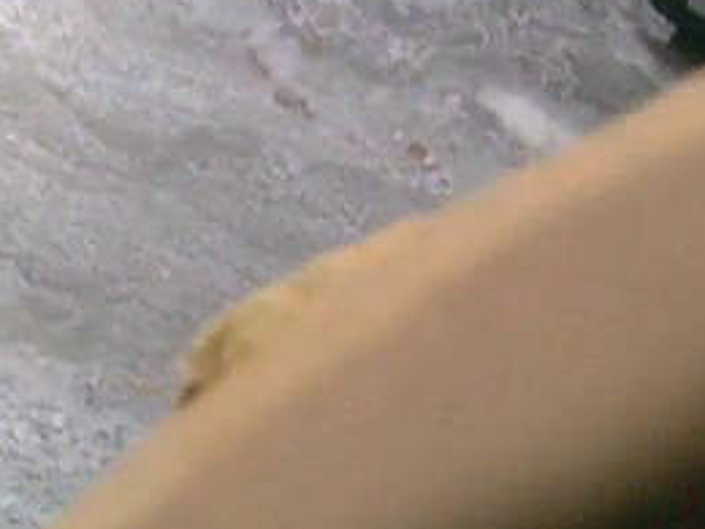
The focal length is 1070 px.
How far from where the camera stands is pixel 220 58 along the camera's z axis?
26.9 cm

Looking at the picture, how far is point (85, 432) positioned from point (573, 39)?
0.16 meters

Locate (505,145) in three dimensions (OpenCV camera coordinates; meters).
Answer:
(0.039, -0.031, 0.272)

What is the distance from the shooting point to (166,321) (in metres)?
0.24

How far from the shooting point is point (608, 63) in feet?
0.94

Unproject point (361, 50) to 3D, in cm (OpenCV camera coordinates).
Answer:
(0.2, -5.6, 27.6)

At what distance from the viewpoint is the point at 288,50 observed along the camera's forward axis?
0.27 m

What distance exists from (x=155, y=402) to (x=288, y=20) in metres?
0.11

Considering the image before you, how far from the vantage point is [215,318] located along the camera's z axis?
241 mm

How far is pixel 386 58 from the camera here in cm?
27.7

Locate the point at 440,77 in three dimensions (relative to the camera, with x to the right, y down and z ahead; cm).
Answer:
(2.3, -4.9, 27.7)

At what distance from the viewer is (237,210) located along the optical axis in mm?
253

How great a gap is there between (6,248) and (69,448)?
1.90 inches

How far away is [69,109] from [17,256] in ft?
0.13

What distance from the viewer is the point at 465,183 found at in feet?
0.87

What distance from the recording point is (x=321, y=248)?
252 mm
